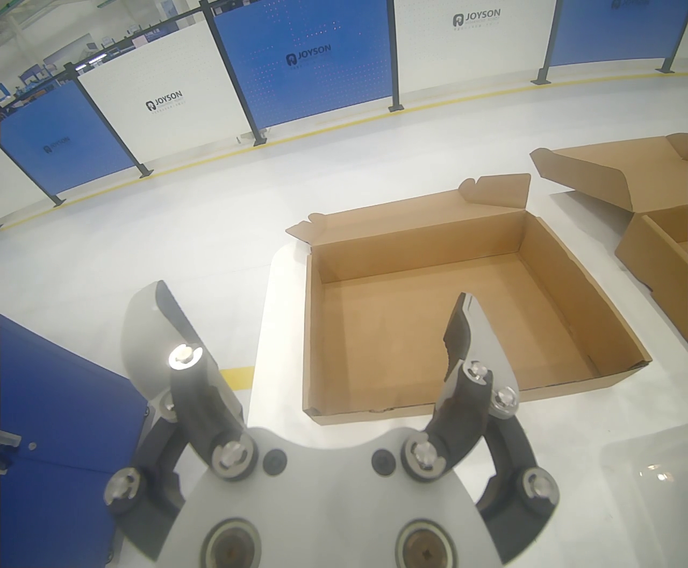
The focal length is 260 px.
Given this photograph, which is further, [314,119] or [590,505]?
[314,119]

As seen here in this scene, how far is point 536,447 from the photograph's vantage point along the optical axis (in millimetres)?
233

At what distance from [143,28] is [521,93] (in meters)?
3.680

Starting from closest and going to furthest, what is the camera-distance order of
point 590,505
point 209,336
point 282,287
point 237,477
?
1. point 237,477
2. point 590,505
3. point 282,287
4. point 209,336

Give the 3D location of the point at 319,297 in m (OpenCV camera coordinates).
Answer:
(-0.020, 0.020, 0.367)

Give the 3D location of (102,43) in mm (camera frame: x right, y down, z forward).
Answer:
(-2237, -2324, 2175)

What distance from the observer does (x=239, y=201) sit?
211.5 centimetres

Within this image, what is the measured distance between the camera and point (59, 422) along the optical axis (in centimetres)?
72.7

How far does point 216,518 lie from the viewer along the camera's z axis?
0.164 ft

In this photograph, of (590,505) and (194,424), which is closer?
(194,424)

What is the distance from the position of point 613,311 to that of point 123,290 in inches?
88.31

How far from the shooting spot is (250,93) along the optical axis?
2533mm

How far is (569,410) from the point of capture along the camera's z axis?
246 millimetres

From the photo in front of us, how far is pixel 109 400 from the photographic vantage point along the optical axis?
90.6cm

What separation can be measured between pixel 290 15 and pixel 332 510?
10.138 ft

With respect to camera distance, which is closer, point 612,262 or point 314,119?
point 612,262

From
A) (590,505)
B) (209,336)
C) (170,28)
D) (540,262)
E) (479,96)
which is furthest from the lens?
(479,96)

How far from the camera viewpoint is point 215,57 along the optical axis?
2.256 m

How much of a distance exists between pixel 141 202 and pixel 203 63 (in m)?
1.471

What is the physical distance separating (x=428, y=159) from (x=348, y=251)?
6.321 ft

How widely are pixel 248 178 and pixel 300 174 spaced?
1.725 ft

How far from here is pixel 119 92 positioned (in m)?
2.371

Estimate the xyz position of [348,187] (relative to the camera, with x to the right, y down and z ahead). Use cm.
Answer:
(11.5, -71.4, 191.0)
